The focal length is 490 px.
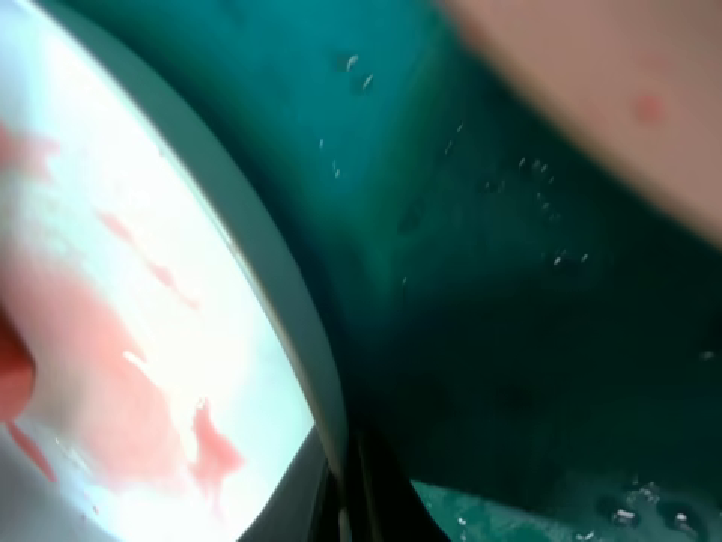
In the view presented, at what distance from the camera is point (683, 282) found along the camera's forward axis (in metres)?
0.06

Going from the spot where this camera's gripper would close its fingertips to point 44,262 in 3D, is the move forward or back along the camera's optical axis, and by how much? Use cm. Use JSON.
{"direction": "forward", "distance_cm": 3.3}

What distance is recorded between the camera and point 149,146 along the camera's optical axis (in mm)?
97

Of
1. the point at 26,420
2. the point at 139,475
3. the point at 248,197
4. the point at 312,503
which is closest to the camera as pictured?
the point at 312,503

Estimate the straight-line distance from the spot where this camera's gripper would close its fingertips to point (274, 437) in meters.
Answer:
0.02

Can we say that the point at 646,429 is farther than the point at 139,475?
No

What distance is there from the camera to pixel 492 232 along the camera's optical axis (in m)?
0.07

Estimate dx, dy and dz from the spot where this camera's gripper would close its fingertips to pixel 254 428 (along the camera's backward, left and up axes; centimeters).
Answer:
(-1.5, 2.1, -0.1)

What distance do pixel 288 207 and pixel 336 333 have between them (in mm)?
25

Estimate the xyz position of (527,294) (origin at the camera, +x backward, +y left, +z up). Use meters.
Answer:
(-0.073, -0.025, -0.003)

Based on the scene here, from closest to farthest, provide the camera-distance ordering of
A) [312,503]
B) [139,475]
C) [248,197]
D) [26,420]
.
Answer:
[312,503]
[248,197]
[139,475]
[26,420]

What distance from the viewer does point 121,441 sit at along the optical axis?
139 mm

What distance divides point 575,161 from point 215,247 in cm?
6.7

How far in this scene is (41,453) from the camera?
0.550 ft

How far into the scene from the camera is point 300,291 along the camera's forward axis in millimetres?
89

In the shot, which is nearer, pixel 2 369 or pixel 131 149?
pixel 131 149

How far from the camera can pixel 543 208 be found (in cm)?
6.8

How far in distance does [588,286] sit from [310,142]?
48 millimetres

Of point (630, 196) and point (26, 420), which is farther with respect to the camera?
point (26, 420)

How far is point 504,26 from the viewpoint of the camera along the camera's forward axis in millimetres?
63

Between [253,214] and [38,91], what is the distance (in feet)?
0.21

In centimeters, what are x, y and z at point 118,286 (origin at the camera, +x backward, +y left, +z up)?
(-11.7, 5.9, -0.4)

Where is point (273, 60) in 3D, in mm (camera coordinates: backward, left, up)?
(-79, 14, 34)

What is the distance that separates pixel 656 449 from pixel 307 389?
0.177 feet

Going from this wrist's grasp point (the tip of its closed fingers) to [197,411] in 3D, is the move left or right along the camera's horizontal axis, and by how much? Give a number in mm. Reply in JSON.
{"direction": "left", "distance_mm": 36}

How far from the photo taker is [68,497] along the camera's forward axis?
170mm
